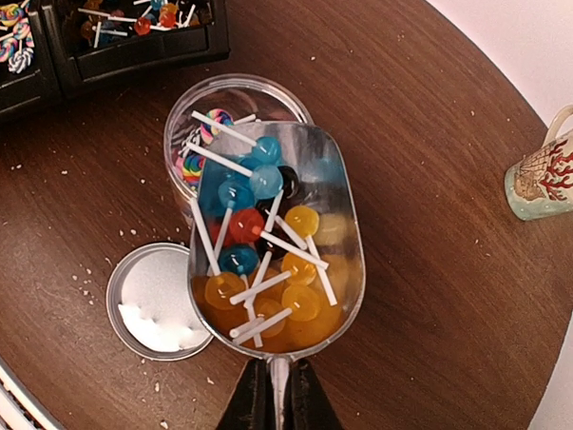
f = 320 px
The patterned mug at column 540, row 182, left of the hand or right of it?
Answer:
right
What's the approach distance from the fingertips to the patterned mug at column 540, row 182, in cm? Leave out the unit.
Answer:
19.9
